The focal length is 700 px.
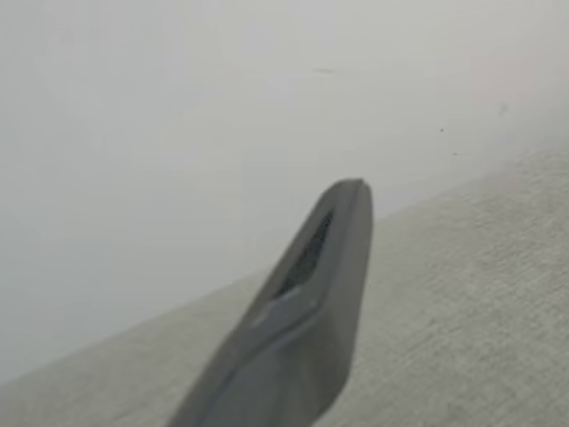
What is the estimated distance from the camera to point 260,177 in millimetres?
479

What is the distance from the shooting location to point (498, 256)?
261 millimetres

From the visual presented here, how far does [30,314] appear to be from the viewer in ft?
1.444

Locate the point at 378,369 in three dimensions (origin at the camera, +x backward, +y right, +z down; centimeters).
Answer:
(-22.2, 2.8, 4.6)

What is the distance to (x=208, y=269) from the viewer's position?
48.2 centimetres

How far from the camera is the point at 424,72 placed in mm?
514

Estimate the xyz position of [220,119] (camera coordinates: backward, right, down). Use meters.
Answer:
(-0.451, -0.037, -0.057)

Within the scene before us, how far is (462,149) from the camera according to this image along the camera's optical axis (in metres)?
0.561

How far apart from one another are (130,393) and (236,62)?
0.248 meters

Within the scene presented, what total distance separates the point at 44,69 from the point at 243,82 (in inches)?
4.18

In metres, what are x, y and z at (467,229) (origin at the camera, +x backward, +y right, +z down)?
(-0.285, 0.072, 0.008)

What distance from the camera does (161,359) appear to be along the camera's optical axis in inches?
9.93

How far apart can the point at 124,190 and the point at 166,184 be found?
0.073ft

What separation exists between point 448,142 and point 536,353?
35.8 centimetres

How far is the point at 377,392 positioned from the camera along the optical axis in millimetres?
213

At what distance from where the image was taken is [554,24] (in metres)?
0.568
